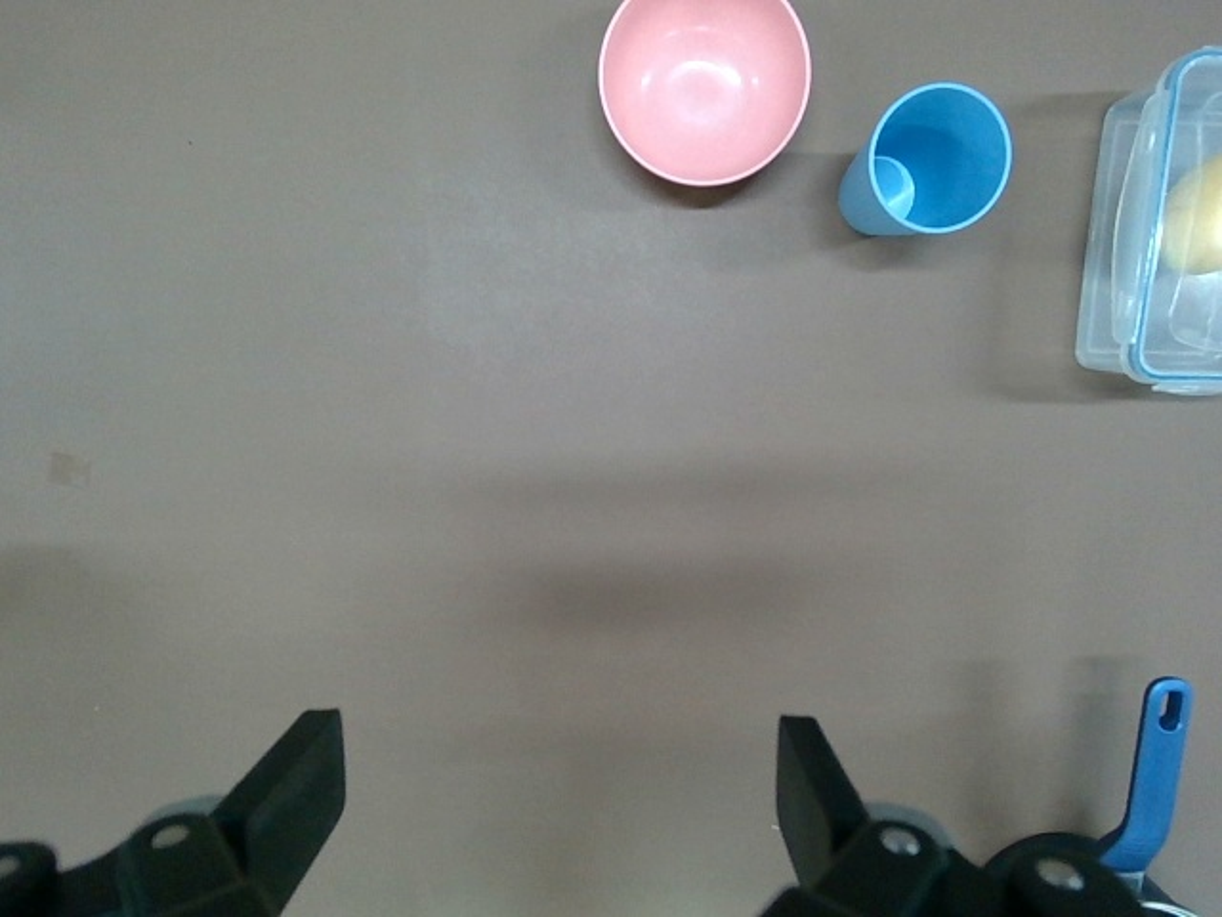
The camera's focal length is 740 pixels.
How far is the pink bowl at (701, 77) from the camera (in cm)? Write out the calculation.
Real size ~ 13.6 cm
Opposite edges: (600, 92), (808, 92)
Size in the image = 808 - 600 = 208 px
Depth = focal length * real size / size in the image = 740 * 13.6 / 208 = 48.4 cm
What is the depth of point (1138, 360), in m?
0.476
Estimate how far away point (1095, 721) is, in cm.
59.4
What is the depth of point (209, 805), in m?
0.600
